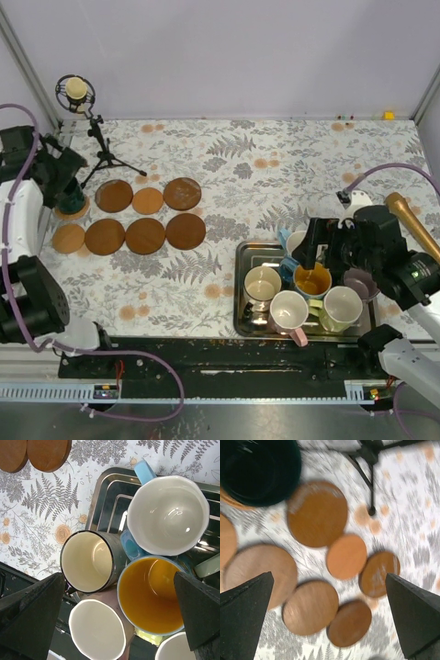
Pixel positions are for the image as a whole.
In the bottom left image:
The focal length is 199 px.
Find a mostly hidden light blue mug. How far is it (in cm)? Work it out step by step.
Location: (145, 471)
Opposite edges: (129, 504), (209, 516)
Span in pixels = √((209 - 129)² + (516 - 504)²) = 81 px
Actual span ≈ 8.1 cm
Depth = focal length · actual span / span in pixels = 199 · 8.1 / 81 = 19.9 cm
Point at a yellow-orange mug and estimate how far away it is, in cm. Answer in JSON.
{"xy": [148, 593], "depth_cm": 29.1}
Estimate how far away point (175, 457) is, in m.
0.303
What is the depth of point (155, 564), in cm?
31.0
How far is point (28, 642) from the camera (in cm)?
9.3
